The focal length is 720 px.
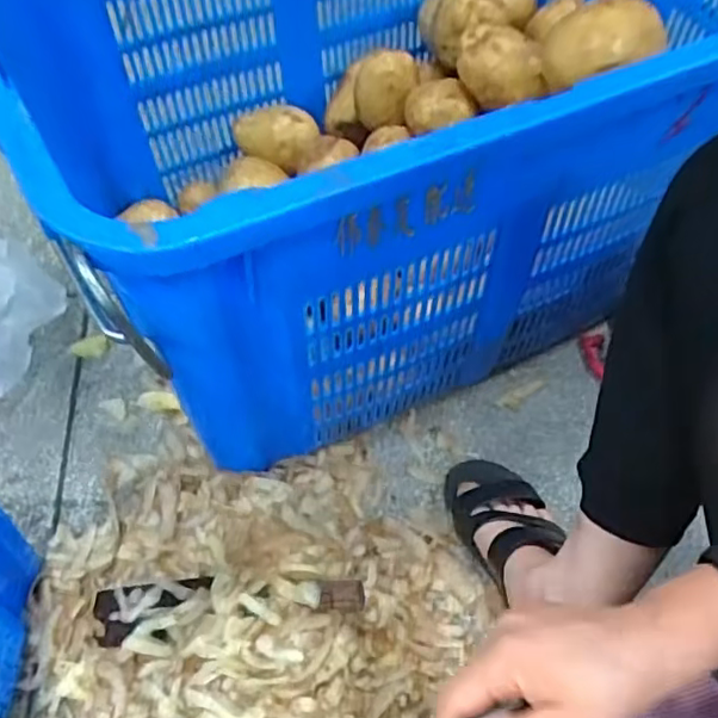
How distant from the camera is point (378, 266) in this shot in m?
0.55

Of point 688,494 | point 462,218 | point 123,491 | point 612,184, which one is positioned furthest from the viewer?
point 123,491

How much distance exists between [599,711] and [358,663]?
334 mm

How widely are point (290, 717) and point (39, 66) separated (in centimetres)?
63.2

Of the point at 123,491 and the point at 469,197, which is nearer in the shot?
the point at 469,197

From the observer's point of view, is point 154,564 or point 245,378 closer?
point 245,378

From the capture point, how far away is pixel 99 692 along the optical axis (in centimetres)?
59.6

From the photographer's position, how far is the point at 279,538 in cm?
64.1

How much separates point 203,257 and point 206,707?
13.65 inches

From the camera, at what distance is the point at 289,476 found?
715mm

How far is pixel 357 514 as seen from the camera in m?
0.71

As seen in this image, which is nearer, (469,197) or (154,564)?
(469,197)

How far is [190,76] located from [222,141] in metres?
0.09

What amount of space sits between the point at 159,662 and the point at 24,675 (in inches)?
5.18

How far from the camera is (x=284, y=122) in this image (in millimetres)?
864

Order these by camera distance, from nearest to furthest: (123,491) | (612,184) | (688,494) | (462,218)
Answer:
1. (688,494)
2. (462,218)
3. (612,184)
4. (123,491)

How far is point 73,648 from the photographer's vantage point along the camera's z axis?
623mm

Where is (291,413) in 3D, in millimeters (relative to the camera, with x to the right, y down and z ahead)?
(-61, 54, 667)

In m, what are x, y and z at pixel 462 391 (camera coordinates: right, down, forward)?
(0.114, 0.040, 0.785)

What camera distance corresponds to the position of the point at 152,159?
87.5 cm

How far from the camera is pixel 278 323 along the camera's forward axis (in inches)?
21.83

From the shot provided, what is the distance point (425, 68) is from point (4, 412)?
57.5 cm

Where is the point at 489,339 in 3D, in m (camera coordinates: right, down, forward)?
(0.134, -0.015, 0.735)
